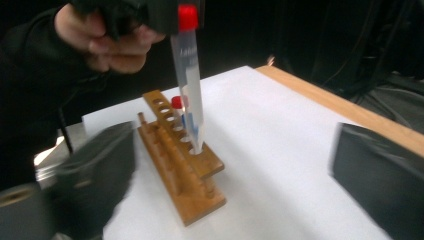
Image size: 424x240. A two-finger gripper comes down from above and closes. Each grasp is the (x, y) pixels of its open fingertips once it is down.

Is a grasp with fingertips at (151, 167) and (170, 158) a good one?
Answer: Yes

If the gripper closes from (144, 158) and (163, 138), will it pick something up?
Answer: Yes

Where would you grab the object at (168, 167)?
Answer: [[146, 154], [164, 147]]

